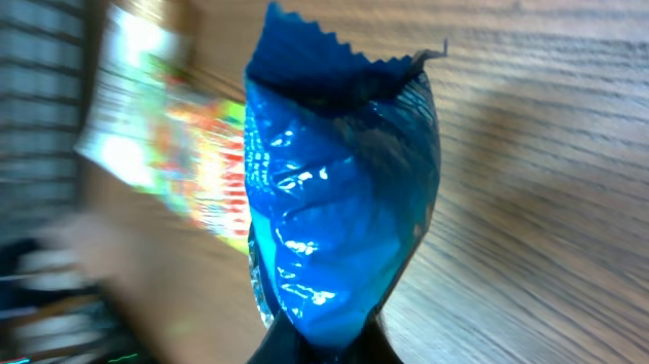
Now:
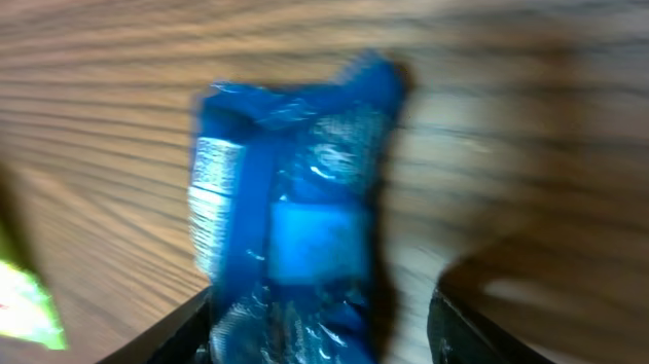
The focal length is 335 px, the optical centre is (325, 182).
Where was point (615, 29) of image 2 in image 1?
out of view
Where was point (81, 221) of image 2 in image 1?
hidden
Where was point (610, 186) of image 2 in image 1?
out of view
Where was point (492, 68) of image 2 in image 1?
out of view
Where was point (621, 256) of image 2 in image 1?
out of view
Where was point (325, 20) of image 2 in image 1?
out of view
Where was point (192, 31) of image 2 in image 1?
[570, 70]
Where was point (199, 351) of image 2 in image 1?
on the gripper
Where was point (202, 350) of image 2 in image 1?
on the gripper
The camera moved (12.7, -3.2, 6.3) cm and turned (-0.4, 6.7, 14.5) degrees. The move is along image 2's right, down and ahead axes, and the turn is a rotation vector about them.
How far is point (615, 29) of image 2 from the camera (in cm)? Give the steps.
In image 1: out of view, so can't triangulate
Estimated depth ≈ 6.5 cm
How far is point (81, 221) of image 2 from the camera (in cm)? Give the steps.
In image 1: hidden, so can't triangulate
Estimated depth ≈ 17.3 cm
